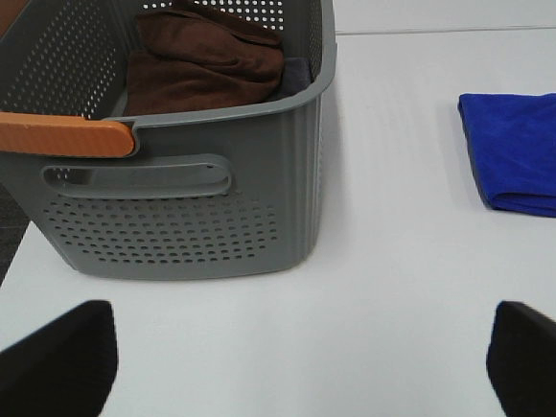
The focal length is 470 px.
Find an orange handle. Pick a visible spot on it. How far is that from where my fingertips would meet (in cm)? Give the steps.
Where the fingertips would meet: pixel (304, 333), depth: about 12.1 cm
Orange handle: pixel (62, 134), depth: about 26.7 cm
Ahead = object depth - fingertip depth = 26.7 - 12.1 = 14.6 cm
Right of the fingertips: about -13.5 cm
Down from the fingertips: about -7.3 cm
Straight-line distance = sqrt(ahead^2 + right^2 + down^2) = sqrt(14.6^2 + (-13.5)^2 + (-7.3)^2) = 21.2 cm
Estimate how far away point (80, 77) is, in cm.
48.2
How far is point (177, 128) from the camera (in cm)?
27.1
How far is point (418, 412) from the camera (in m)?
0.34
